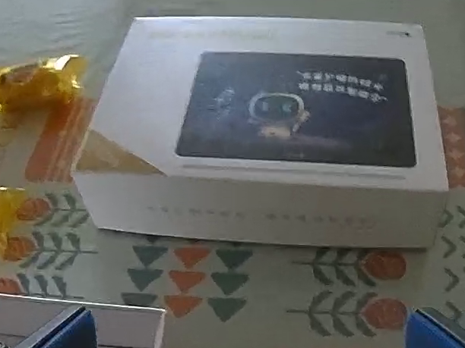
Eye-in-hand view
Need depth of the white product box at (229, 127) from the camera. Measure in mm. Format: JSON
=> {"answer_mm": 387}
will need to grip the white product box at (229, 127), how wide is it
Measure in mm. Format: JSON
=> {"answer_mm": 248}
